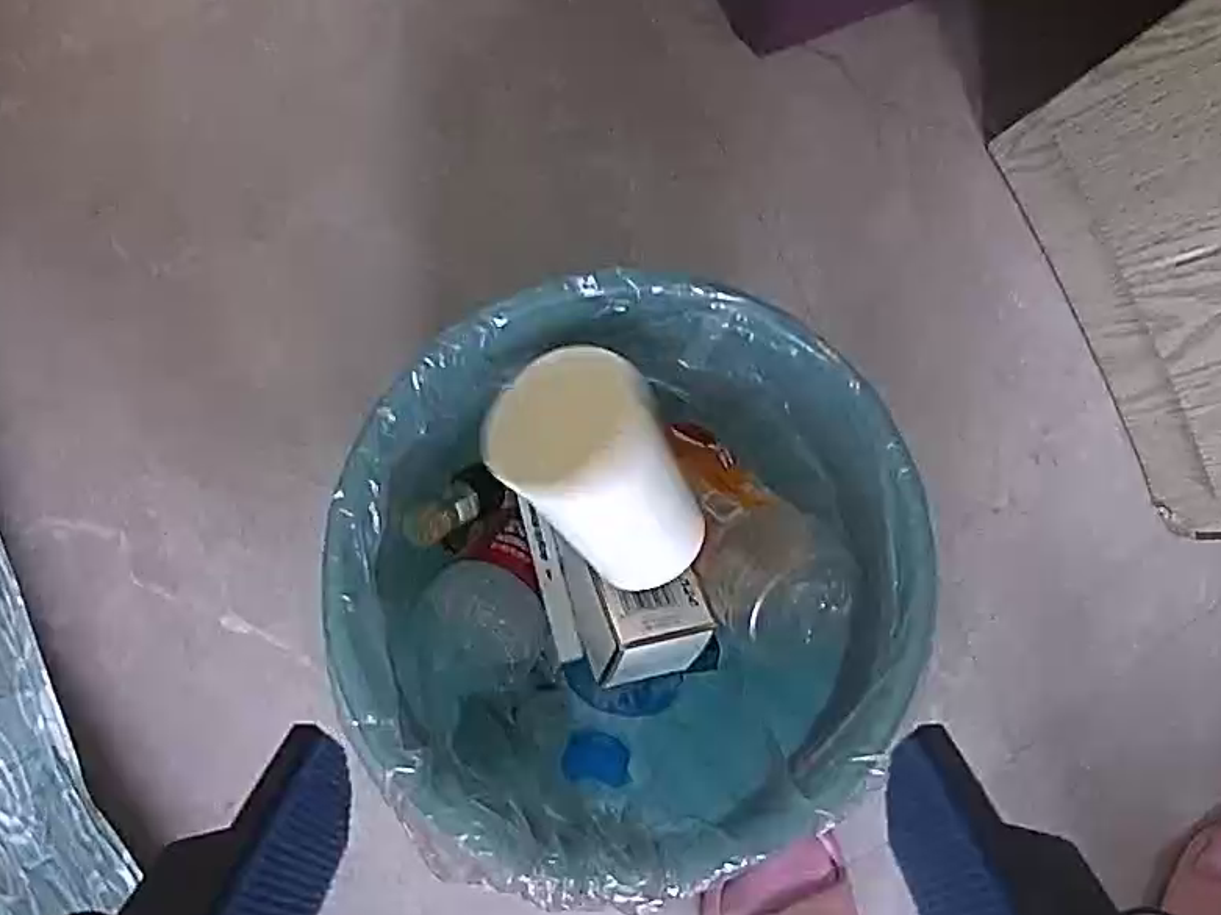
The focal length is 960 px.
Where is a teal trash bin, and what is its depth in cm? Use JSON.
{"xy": [732, 751], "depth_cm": 47.5}
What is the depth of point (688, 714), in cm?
51.0
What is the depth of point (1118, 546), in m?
0.699
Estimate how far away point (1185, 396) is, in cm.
60.2
